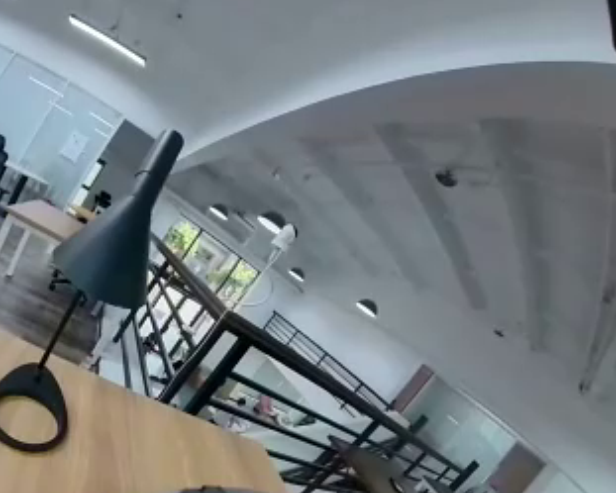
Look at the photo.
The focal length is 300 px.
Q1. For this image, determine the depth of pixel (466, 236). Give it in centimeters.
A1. Close to 402.4 cm.

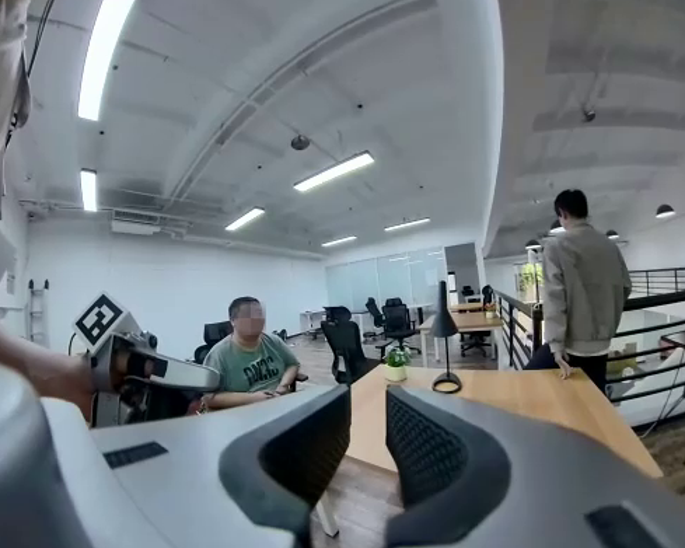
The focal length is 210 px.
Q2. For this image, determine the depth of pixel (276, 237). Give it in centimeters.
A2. Close to 618.4 cm.

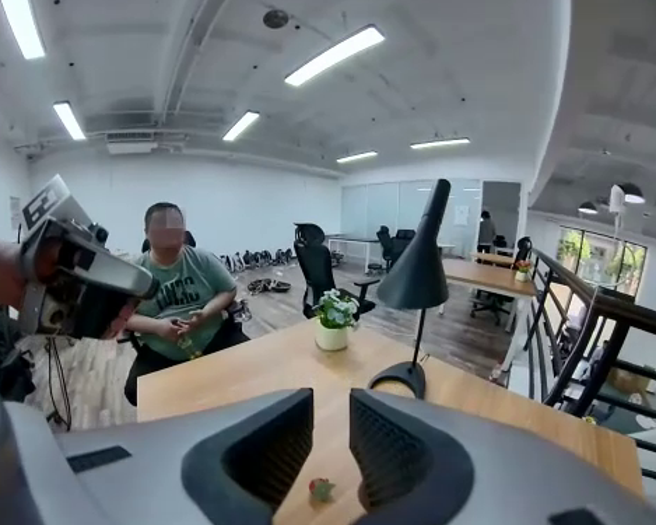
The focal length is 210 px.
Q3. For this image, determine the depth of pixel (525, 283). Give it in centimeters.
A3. Close to 146.5 cm.

